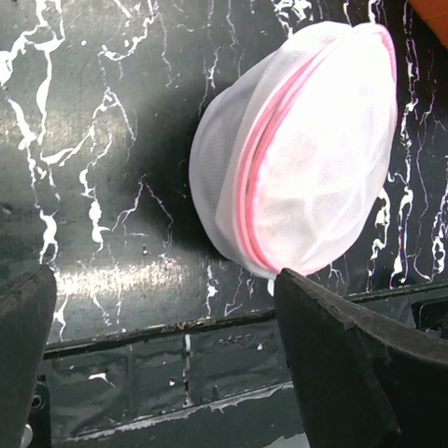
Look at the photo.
* **fingertips → the laundry bag at column 288, row 162:** 108 mm.
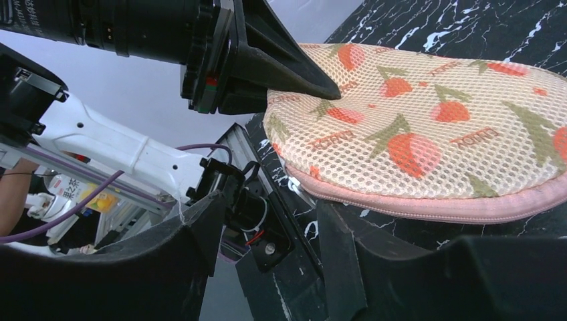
* **fingertips → the tulip-print pouch at column 436, row 146:** 82 mm.
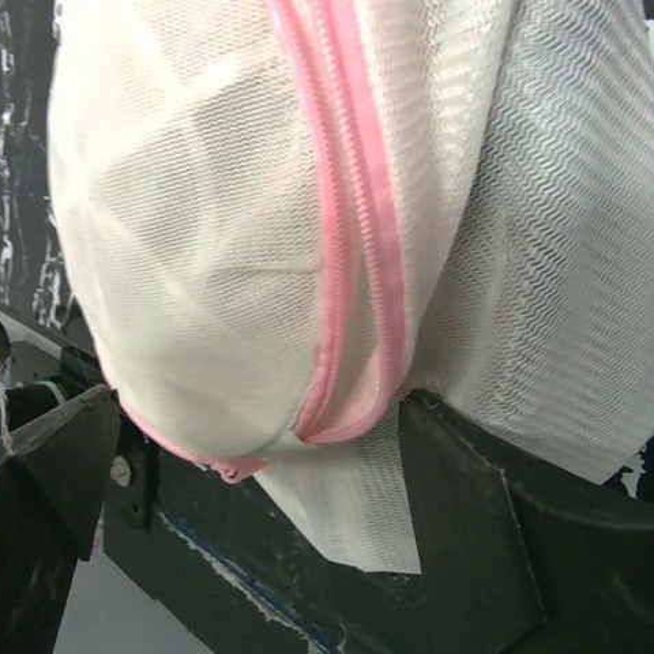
* **fingertips → the bag at column 319, row 269:** 51 mm.
